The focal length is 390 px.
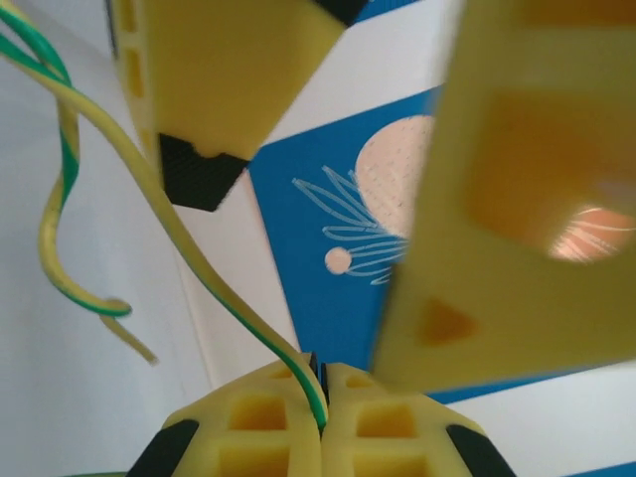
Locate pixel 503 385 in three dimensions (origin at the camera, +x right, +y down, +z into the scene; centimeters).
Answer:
(24.7, 19.3, 51.1)

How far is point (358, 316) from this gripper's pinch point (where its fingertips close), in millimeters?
452

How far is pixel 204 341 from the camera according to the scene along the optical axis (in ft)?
1.82

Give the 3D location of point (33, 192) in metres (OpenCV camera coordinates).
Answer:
(-0.240, -0.039, 0.328)

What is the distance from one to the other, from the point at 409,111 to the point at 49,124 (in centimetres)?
42.1

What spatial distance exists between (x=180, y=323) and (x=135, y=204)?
0.527 ft

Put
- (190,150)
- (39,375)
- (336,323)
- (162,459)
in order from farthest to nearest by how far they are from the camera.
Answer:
1. (336,323)
2. (39,375)
3. (190,150)
4. (162,459)

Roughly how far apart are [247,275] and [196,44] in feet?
1.62

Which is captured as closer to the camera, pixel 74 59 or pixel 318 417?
pixel 318 417

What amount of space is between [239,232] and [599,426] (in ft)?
1.76

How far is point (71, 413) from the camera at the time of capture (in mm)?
300

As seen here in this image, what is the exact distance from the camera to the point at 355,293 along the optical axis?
0.54 metres

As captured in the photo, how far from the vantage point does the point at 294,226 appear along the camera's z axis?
54.9 cm

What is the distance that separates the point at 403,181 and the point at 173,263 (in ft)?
1.09

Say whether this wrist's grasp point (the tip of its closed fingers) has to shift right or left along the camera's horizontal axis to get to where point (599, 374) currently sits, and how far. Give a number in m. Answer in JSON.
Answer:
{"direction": "right", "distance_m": 0.361}

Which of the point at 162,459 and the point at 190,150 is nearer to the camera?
the point at 162,459

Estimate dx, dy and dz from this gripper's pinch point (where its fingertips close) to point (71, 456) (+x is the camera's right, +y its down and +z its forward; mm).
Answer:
(-184, 129, 195)

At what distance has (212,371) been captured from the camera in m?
0.55

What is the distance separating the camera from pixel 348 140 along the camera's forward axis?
0.54 metres

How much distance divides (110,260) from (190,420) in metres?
0.39

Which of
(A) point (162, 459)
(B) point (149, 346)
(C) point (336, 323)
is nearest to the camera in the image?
(A) point (162, 459)

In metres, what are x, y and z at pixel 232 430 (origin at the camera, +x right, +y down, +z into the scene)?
(-0.013, 0.031, 0.062)

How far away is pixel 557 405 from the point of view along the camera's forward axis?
50.1cm

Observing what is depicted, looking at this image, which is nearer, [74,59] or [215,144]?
[215,144]

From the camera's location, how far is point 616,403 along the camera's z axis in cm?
49.0

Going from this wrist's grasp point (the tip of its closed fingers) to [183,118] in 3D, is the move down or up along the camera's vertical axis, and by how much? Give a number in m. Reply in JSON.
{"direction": "up", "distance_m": 0.059}

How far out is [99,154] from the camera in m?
0.44
